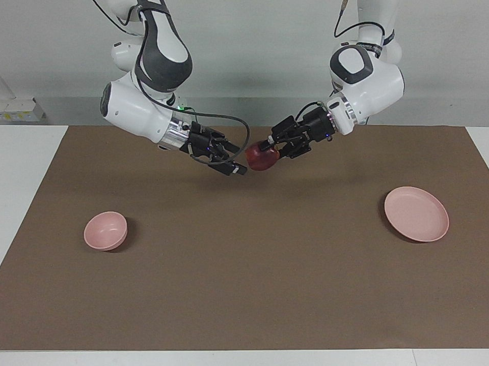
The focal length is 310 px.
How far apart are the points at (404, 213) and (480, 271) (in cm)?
25.3
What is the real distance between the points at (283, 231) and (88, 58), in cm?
146.2
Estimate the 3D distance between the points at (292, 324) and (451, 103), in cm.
188.8
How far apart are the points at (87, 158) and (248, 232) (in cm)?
65.8
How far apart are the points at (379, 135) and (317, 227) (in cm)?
48.9
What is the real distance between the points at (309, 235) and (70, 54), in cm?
159.0
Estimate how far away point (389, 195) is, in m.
1.035
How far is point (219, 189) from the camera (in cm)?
106.4
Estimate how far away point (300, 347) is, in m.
0.781
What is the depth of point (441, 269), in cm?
90.4
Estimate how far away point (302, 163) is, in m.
1.137
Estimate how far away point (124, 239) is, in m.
0.933
